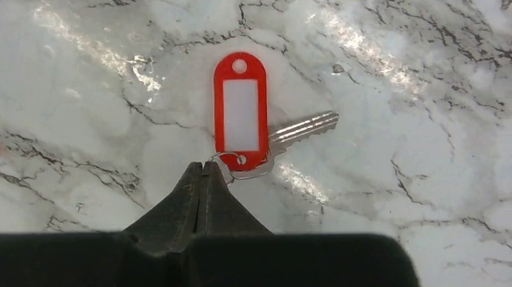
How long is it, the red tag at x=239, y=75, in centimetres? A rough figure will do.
5 cm
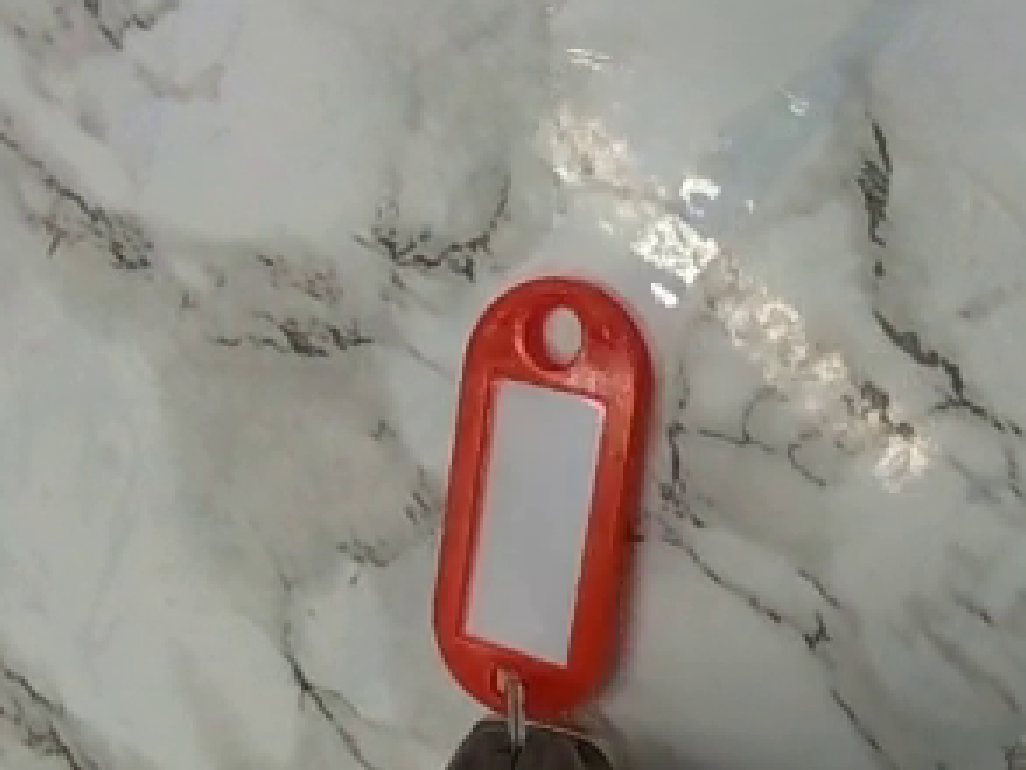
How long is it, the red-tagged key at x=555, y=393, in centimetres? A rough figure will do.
4 cm
